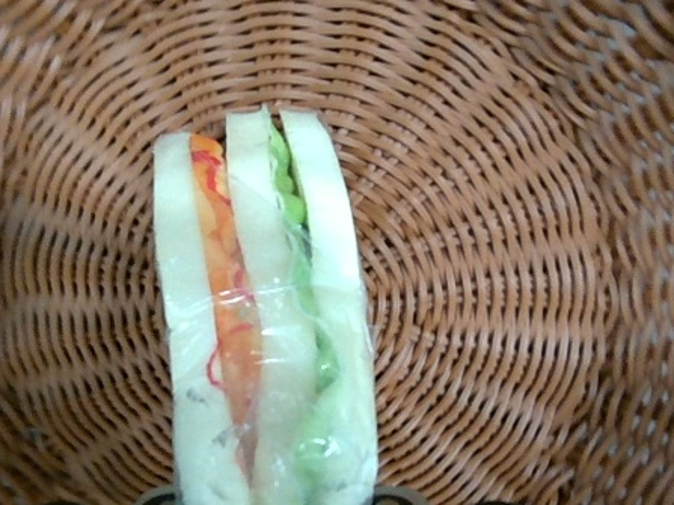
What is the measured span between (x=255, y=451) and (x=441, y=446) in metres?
0.110

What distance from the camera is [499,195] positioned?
0.644 ft

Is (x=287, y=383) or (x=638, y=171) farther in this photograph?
(x=638, y=171)

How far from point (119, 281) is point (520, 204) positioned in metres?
0.139

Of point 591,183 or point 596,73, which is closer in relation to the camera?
point 596,73

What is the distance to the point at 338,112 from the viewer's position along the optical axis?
0.196 meters

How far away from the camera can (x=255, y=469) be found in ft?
0.371

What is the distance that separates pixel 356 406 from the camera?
122 millimetres

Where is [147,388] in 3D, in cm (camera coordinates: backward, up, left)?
(-20.6, -4.8, 6.8)

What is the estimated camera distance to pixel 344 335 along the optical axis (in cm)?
13.0

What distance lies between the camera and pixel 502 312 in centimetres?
20.2

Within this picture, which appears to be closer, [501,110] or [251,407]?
[251,407]

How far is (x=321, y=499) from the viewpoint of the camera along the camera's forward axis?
11.2 centimetres

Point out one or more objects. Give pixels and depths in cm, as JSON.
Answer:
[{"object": "sandwich", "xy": [260, 403], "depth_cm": 11.9}]

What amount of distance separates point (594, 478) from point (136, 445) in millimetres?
161

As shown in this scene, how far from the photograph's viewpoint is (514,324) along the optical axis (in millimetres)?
200

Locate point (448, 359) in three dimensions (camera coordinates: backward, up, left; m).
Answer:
(-0.202, -0.037, -0.039)

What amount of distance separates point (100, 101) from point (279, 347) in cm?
11.9
